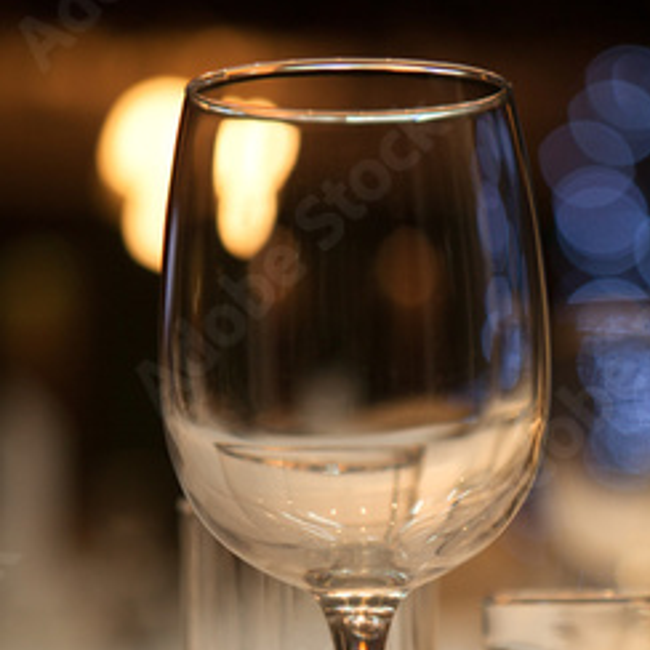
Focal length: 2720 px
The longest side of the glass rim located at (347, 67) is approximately 2.6 in.
